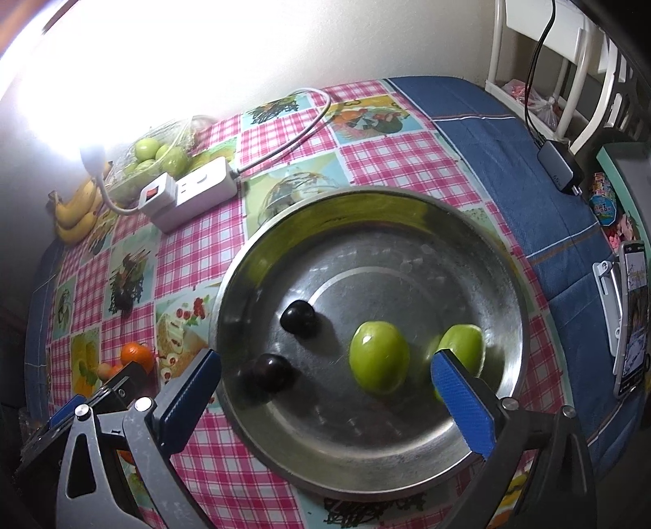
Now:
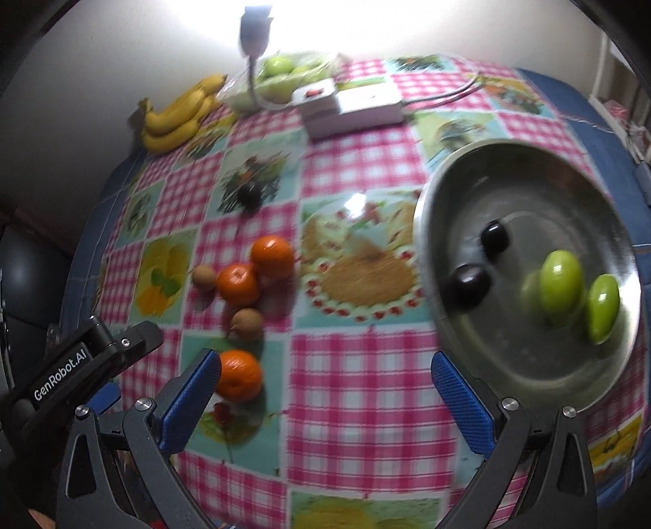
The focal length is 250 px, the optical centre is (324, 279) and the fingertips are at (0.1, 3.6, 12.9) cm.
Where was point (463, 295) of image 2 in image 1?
[261, 385]
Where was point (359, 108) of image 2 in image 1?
[190, 197]
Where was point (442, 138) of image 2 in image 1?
[268, 206]
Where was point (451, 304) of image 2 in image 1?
[257, 393]
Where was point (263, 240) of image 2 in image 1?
[125, 347]
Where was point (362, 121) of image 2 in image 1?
[198, 207]
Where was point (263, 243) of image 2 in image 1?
[128, 349]
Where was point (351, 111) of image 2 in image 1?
[184, 202]
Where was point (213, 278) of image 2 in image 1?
[110, 373]
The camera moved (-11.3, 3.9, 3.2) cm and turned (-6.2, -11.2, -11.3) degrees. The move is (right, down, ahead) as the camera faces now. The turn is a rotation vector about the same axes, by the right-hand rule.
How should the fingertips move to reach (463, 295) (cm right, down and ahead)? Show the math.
In image 1: (261, 385)
Lens distortion: too large to triangulate
Depth ≈ 14.4 cm
Right of the camera ≈ 9.0 cm
Down from the camera ≈ 1.0 cm
Offset = (right, down, depth) − fingertips = (9.0, 1.0, 14.4) − (0.1, 3.6, 12.9) = (8.9, -2.6, 1.5) cm
Between the fingers? no
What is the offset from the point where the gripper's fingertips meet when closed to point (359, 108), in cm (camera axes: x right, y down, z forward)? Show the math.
In image 1: (190, 197)
Lens distortion: too large to triangulate
Depth ≈ 21.2 cm
Right of the camera ≈ 3.6 cm
Down from the camera ≈ -17.6 cm
Offset = (right, down, depth) − fingertips = (3.6, -17.6, 21.2) − (0.1, 3.6, 12.9) = (3.5, -21.2, 8.3) cm
Between the fingers? no
